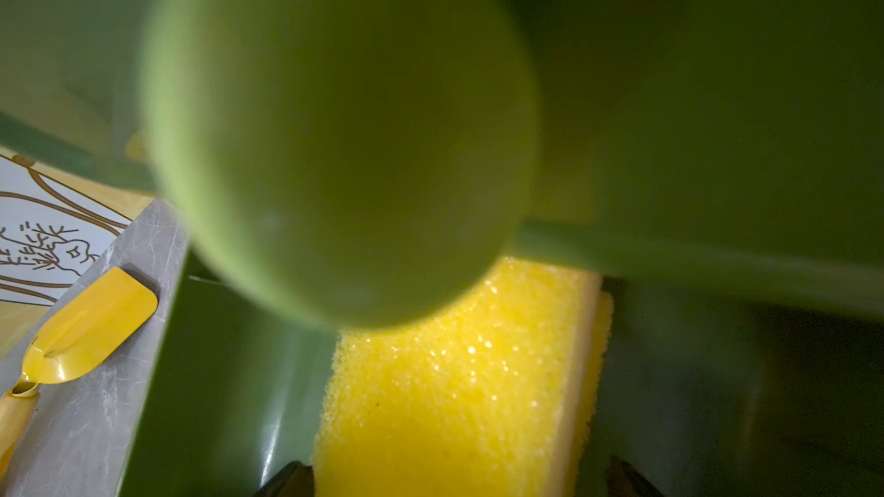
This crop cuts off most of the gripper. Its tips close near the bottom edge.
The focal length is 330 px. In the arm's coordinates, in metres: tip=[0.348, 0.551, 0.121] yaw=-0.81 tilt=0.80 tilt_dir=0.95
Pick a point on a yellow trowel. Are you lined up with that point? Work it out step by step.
Yellow trowel: pixel (78, 332)
Spot straight below the gripper: (454, 479)
Gap right in the image ~ -0.304 m
Gap up in the image ~ 0.067 m
Image right, in the arm's axes = (cos(yaw), sin(yaw)) = (cos(-0.81), sin(-0.81)) = (0.689, -0.724)
Image up, in the arm's axes = (-sin(yaw), cos(yaw)) = (0.724, 0.689)
Move = gap right * image right + gap up * image up = -0.304 * (0.689, -0.724) + 0.067 * (0.724, 0.689) = (-0.161, 0.266) m
Goal = tip + move = (0.348, 0.551) + (-0.161, 0.266) = (0.187, 0.817) m
Distance to move = sqrt((-0.161)**2 + 0.266**2) = 0.311 m
Lined up (within 0.02 m)? 0.311 >= 0.02, so no
